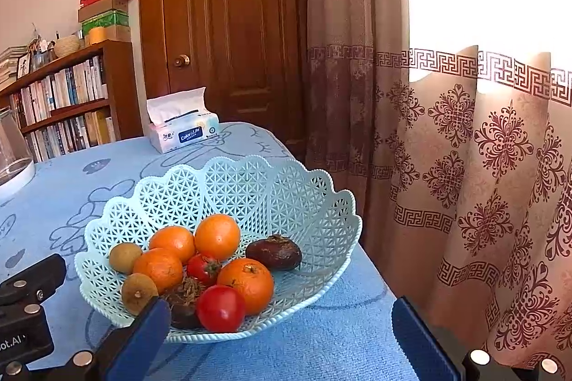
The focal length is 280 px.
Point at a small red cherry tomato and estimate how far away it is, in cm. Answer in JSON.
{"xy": [219, 308], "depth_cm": 14.7}
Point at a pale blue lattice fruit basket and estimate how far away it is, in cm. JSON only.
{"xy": [285, 198], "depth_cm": 27.2}
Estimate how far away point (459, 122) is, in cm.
52.4
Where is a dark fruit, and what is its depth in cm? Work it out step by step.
Pixel: (277, 252)
Endpoints: (255, 241), (299, 264)
Span in the image = sqrt((299 - 255)**2 + (264 - 241)**2) = 50 px
Actual span ~ 3.6 cm
Distance = focal length * actual span / span in the image = 280 * 3.6 / 50 = 20.2 cm
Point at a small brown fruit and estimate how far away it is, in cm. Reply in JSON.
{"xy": [137, 291], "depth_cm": 15.3}
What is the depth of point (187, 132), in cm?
49.4
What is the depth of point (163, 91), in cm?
118.2
